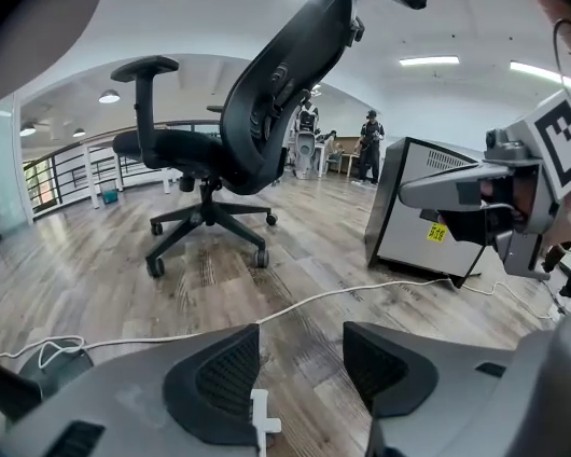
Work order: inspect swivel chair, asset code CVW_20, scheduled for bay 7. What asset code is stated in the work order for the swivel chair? CVW_20
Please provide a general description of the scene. The scene shows a bright indoor workspace viewed from a low angle, with the dark jaws of a gripper at the bottom edge. An office chair with a wheeled base stands on the left, and a boxy unit with a yellow label is on the right. A white cable runs across the floor, and a person in dark clothing stands in the background.
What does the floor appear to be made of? The floor appears to be made of wood or wood-effect planks.
Tell me which of the black office chair at (x=240, y=111) and pixel (x=337, y=106) is more distant from the lens. pixel (x=337, y=106)
Which one's nearer, pixel (x=375, y=282) or the spot at (x=425, y=223)? the spot at (x=425, y=223)
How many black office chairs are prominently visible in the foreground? There is one black office chair prominently visible.
